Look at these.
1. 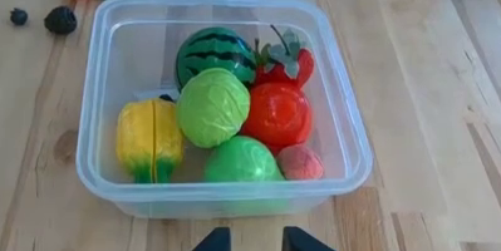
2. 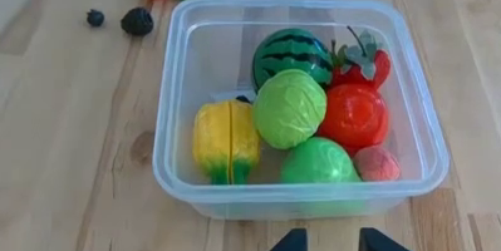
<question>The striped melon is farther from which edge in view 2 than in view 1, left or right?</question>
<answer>left</answer>
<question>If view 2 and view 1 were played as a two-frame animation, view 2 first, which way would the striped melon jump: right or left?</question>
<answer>left</answer>
